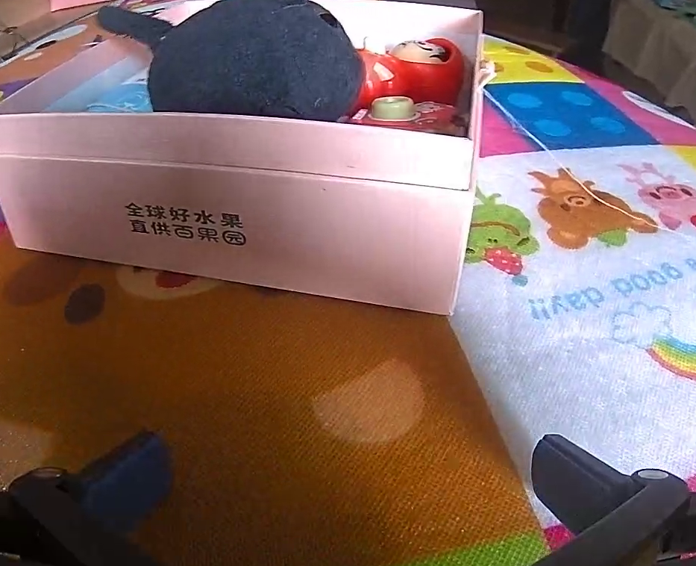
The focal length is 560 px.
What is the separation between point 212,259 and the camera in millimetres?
209

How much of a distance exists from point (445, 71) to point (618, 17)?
1679mm

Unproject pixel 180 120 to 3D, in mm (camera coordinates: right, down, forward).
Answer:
(-56, -55, 177)

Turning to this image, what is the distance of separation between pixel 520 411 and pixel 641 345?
5.8cm

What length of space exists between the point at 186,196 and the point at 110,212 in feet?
0.125

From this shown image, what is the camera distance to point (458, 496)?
0.471 feet

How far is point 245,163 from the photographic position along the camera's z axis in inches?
7.11

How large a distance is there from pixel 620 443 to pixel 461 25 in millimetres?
248

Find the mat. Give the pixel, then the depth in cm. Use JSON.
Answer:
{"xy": [268, 415], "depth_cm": 16.5}

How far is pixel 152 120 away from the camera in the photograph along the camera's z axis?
18.0 centimetres

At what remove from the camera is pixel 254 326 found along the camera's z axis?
19.4 cm

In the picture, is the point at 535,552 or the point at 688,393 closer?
the point at 535,552

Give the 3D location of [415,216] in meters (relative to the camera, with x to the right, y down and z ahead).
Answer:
(0.021, -0.021, 0.174)

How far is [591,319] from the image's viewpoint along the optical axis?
19.3 cm

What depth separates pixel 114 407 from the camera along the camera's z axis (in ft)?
0.540

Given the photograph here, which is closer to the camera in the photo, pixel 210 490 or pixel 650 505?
pixel 650 505

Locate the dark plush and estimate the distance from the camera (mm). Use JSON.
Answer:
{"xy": [259, 60], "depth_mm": 195}

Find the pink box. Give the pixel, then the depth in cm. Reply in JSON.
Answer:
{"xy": [230, 221], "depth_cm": 19.6}

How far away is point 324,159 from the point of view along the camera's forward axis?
6.77 inches

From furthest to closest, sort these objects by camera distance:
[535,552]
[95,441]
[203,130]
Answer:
[203,130] > [95,441] > [535,552]
